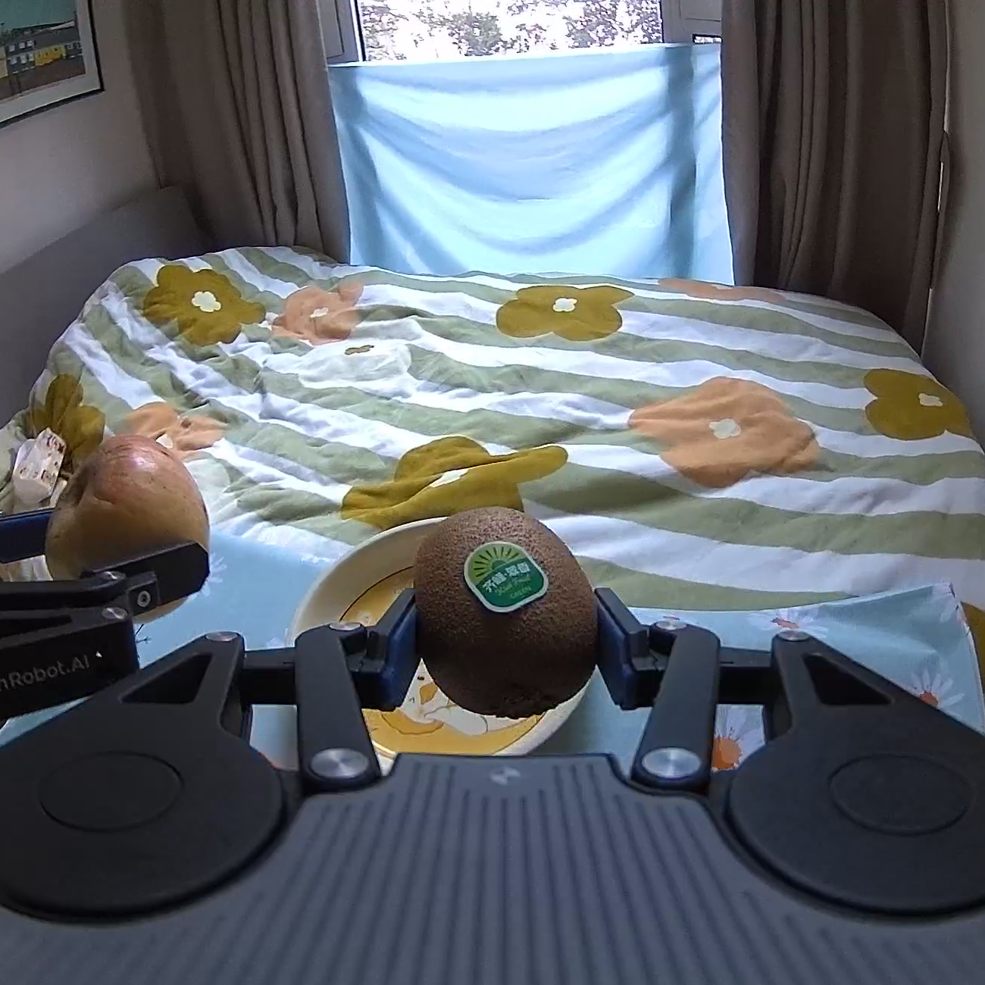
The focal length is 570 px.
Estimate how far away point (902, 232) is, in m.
1.04
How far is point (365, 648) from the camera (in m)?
0.10
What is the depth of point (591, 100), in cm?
125.4
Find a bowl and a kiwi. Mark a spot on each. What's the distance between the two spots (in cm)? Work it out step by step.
Bowl: pixel (367, 580), depth ≈ 40.5 cm
Kiwi: pixel (518, 661), depth ≈ 11.6 cm
Offset in the image plane ≈ 11.2 cm
Depth offset = 40.5 − 11.6 = 28.9 cm
Distance = √(offset in the image plane² + depth offset²) = √(11.2² + 28.9²) = 31.0 cm
